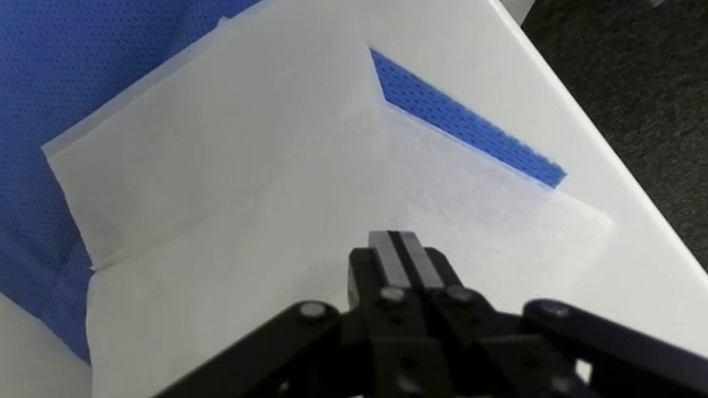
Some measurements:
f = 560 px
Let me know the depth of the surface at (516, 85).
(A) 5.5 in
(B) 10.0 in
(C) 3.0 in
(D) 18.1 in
B
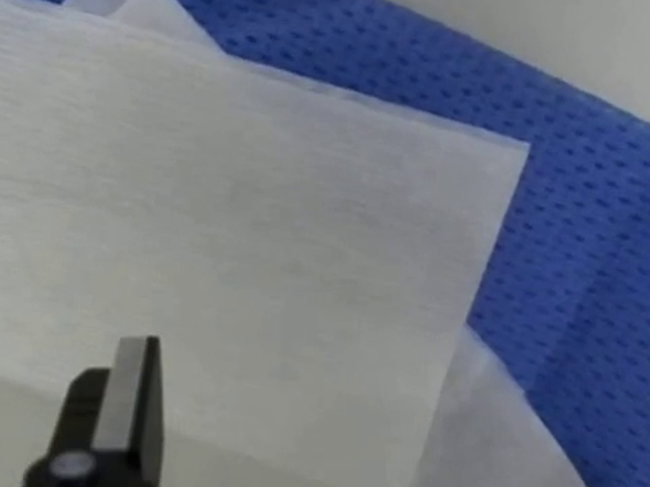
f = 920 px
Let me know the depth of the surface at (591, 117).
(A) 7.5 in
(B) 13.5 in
A
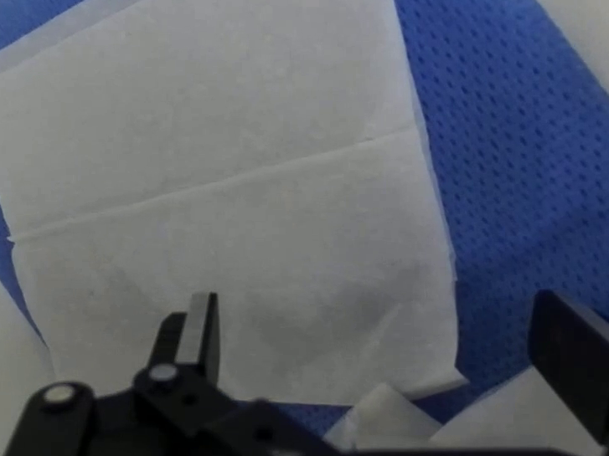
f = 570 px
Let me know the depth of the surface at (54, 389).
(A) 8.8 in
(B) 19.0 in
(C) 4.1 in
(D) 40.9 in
C
